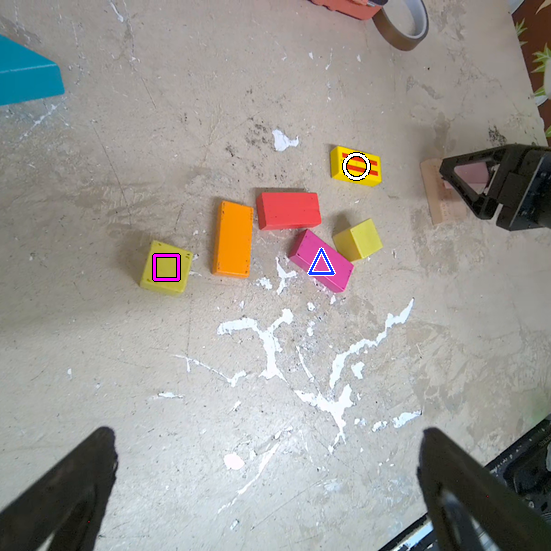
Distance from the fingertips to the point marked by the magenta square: 151 mm.
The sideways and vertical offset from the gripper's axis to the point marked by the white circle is 98 mm right and 34 mm up.
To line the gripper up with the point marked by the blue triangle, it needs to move 54 mm right.
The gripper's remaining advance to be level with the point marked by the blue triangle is 201 mm.
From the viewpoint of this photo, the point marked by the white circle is 327 mm away.
